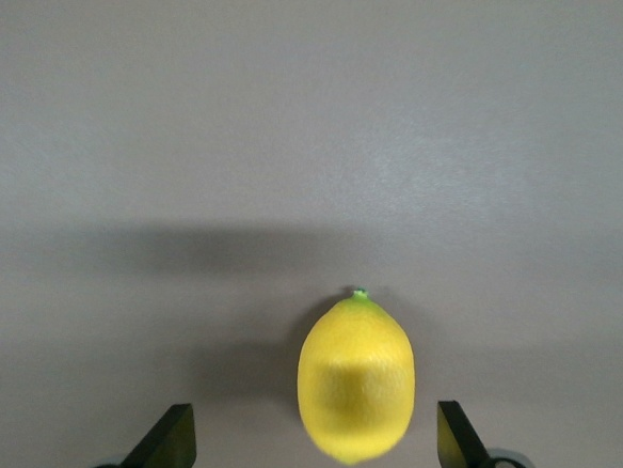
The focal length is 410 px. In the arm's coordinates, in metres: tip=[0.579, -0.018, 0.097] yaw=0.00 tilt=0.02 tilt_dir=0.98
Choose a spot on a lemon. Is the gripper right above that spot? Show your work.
Lemon: pixel (355, 379)
Going straight down, the gripper lands at: (320, 371)
Error right in the picture: about 0.018 m
Error up in the picture: about -0.003 m
Picture right, in the arm's axes = (cos(yaw), sin(yaw)) = (cos(0.00), sin(0.00)) = (1.000, 0.000)
Picture up, in the arm's axes = (-sin(yaw), cos(yaw)) = (0.000, 1.000)
Move = error right * picture right + error up * picture up = 0.018 * (1.000, 0.000) + (-0.003) * (0.000, 1.000) = (0.018, -0.003) m
New position = tip + move = (0.579, -0.018) + (0.018, -0.003) = (0.597, -0.021) m
Length of the move = sqrt(0.018^2 + (-0.003)^2) = 0.018 m
Lined up (within 0.02 m)? 0.018 < 0.02, so yes
